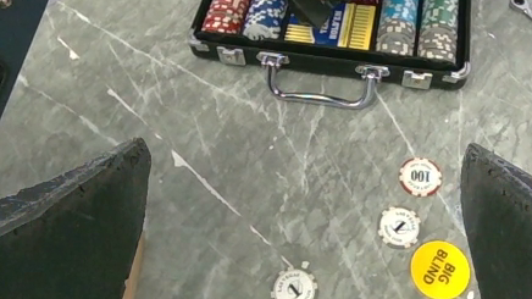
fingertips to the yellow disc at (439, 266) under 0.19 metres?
No
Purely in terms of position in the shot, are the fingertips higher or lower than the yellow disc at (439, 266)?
Higher
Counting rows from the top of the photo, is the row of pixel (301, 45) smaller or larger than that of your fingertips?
Smaller
